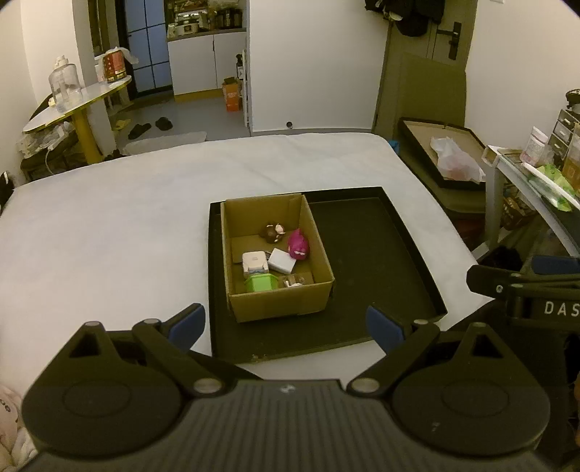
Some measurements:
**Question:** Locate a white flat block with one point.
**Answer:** x=282, y=261

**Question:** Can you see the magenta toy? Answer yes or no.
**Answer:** yes

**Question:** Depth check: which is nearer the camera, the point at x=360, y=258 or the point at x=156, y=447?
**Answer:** the point at x=156, y=447

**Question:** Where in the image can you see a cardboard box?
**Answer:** x=279, y=303

